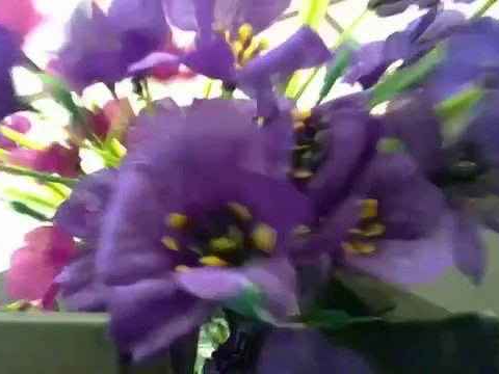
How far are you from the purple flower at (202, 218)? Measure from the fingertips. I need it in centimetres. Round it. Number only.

4

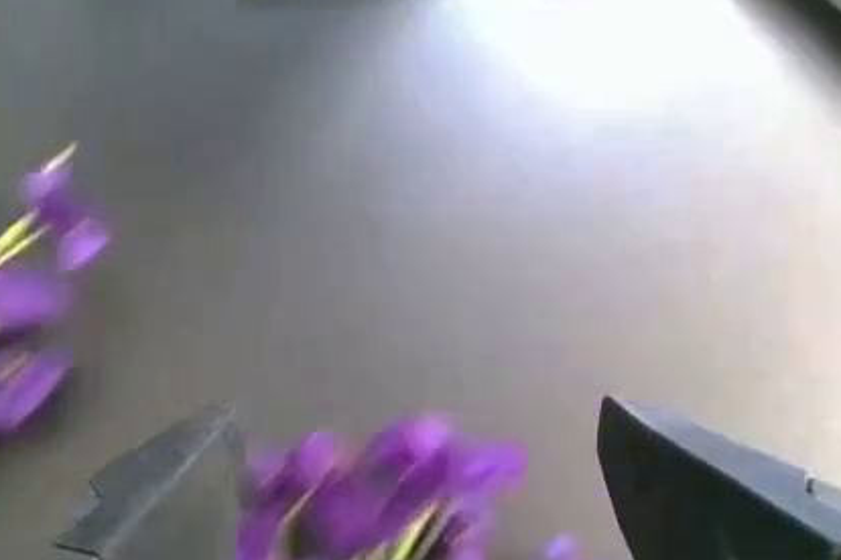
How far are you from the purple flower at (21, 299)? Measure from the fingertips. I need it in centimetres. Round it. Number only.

14

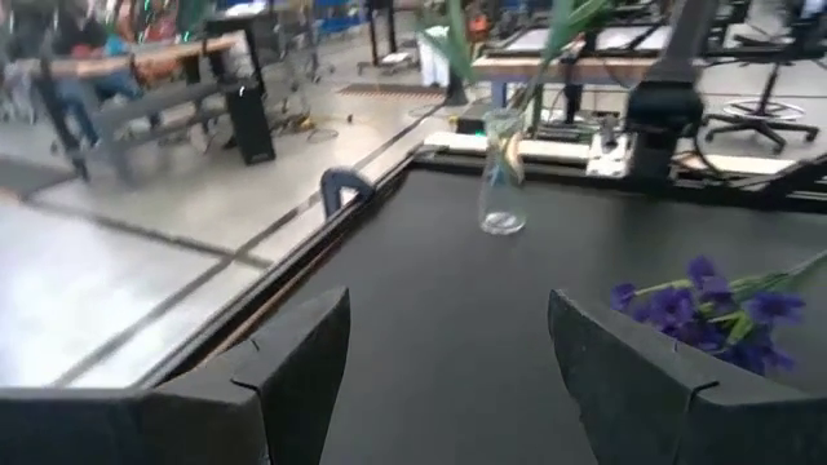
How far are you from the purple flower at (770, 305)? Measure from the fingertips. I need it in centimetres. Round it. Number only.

33

